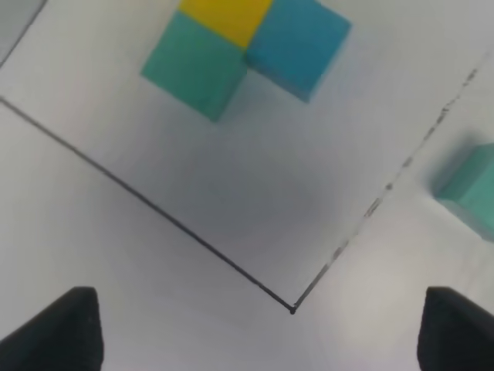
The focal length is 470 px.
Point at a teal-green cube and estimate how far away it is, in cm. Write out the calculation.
Location: (194, 63)
Opposite edges: (177, 97), (216, 34)
Span in pixels = √((216 − 177)² + (97 − 34)²) = 74 px
Physical span ≈ 3.7 cm
Distance = focal length × physical span ÷ span in pixels = 470 × 3.7 ÷ 74 = 23.5 cm
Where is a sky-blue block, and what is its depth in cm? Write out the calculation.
Location: (297, 42)
Opposite edges: (262, 23), (330, 63)
Span in pixels = √((330 − 262)² + (63 − 23)²) = 79 px
Physical span ≈ 3.9 cm
Distance = focal length × physical span ÷ span in pixels = 470 × 3.9 ÷ 79 = 23.2 cm
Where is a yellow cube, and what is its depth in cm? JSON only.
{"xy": [235, 19], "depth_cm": 23.4}
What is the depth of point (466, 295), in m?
0.284
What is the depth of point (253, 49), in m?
0.235
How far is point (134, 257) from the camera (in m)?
0.284
